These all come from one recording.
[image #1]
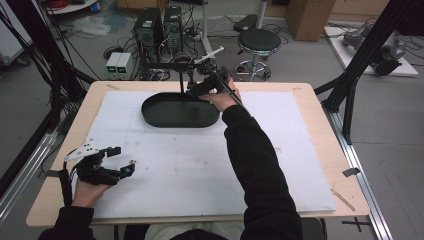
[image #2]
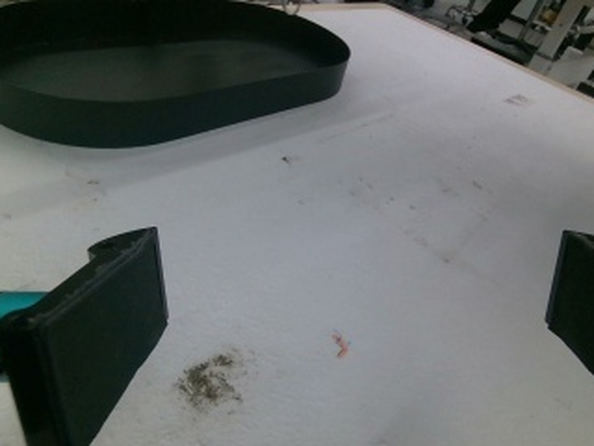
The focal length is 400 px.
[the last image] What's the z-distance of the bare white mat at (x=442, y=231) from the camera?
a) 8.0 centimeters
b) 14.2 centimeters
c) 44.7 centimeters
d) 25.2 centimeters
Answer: d)
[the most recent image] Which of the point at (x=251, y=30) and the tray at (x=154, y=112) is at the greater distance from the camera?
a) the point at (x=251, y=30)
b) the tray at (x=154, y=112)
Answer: a)
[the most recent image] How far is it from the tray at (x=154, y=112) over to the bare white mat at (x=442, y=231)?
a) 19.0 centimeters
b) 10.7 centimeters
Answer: a)
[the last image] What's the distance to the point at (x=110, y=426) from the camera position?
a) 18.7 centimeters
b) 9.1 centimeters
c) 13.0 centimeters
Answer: c)
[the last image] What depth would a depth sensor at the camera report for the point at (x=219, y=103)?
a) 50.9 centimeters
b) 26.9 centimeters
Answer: b)
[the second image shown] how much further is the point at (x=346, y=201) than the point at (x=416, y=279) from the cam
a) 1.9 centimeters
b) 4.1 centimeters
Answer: b)
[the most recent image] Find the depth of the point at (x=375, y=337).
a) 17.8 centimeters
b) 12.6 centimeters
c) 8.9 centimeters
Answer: a)
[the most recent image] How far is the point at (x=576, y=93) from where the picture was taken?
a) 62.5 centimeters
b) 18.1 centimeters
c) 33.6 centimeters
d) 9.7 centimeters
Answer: a)
